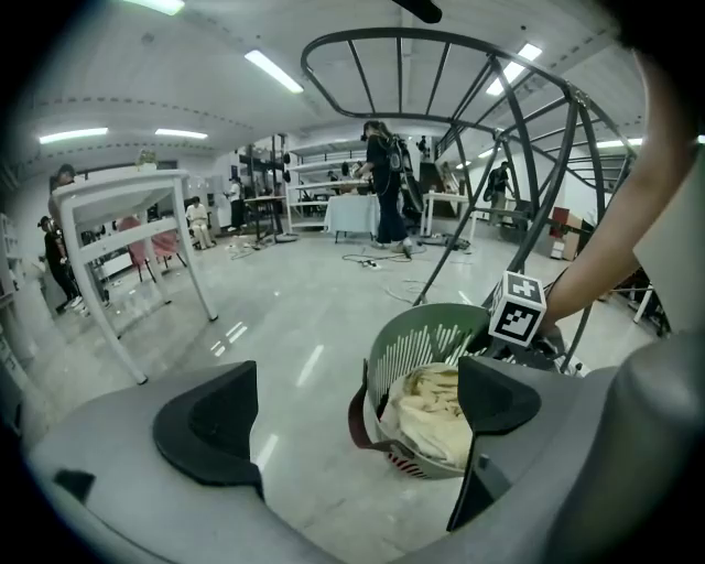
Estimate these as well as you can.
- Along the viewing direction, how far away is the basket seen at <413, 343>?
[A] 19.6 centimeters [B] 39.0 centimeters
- [B] 39.0 centimeters
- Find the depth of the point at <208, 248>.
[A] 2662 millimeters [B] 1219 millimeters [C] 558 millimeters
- [A] 2662 millimeters
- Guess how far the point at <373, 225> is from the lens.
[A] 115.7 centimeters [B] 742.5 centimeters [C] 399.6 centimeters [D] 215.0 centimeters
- [D] 215.0 centimeters
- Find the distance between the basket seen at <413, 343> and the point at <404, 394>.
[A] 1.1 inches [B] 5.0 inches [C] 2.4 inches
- [B] 5.0 inches
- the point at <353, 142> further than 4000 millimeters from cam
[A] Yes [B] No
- [B] No
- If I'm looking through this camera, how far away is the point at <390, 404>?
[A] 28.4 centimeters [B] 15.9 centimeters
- [A] 28.4 centimeters
